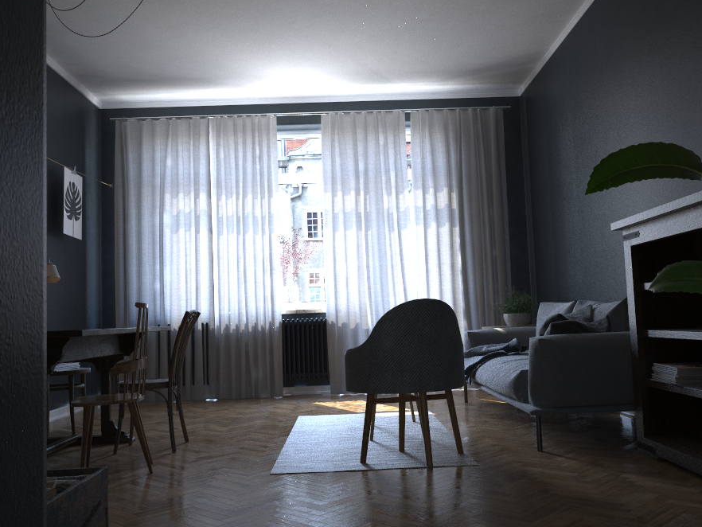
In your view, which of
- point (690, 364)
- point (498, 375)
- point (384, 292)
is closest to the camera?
point (690, 364)

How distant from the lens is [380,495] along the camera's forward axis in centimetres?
290

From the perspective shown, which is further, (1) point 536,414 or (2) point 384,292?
(2) point 384,292

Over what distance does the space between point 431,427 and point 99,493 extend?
9.45 feet

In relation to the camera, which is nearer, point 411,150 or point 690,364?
point 690,364

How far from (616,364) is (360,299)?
349 centimetres

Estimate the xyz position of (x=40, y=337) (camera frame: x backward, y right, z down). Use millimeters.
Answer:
(-1474, -642, 154)

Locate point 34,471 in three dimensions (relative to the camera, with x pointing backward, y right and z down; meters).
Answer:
(-1.43, -0.63, 0.42)

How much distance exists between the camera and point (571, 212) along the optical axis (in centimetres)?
573

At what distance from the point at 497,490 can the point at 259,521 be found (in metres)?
0.98

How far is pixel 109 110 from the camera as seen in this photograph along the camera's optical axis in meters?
7.21

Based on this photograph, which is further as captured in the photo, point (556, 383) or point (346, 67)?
point (346, 67)

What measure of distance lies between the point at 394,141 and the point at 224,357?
269cm

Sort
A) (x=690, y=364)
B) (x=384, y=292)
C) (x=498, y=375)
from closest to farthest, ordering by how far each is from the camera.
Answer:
(x=690, y=364) < (x=498, y=375) < (x=384, y=292)

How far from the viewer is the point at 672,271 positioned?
1.61m

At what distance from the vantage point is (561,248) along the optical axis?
604cm

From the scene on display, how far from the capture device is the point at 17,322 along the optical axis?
137 cm

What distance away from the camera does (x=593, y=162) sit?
5.19m

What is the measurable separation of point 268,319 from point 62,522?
5.13 meters

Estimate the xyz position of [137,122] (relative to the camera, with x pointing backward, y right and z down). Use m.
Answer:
(-7.01, -2.11, -1.40)

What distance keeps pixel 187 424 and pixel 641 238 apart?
3429 millimetres

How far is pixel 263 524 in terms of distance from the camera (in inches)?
101

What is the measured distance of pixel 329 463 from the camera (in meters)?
3.56
